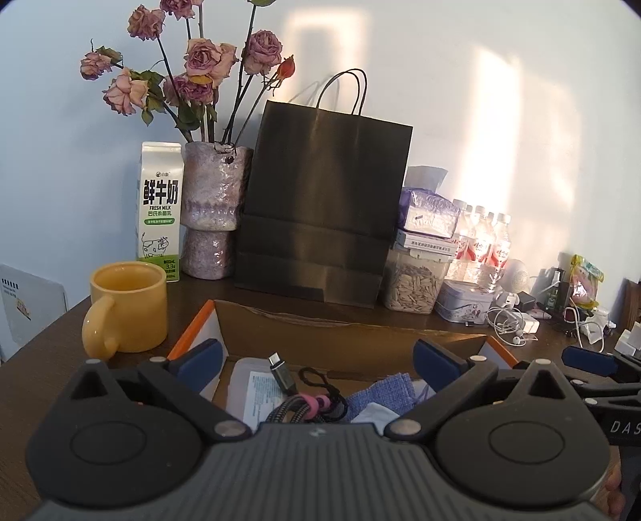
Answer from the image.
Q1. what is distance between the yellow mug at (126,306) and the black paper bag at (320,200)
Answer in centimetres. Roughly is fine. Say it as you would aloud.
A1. thirty-four centimetres

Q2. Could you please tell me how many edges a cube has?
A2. A cube has twelve edges.

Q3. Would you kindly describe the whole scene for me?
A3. A dark table against a pale wall holds an assortment of everyday items, including a mug, a milk carton, a vase of flowers, a dark bag, bottles and white cables. An open box with cables and cloth inside sits nearer the camera, and parts of a black gripper fill the foreground. Patches of warm light fall on the wall.

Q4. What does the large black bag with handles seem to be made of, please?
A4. It looks like paper.

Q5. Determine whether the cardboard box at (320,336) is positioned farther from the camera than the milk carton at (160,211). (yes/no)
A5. no

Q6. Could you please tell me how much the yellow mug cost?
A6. I'm afraid the photo can't tell me what the mug cost.

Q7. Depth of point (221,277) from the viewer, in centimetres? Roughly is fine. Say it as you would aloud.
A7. fifty-four centimetres

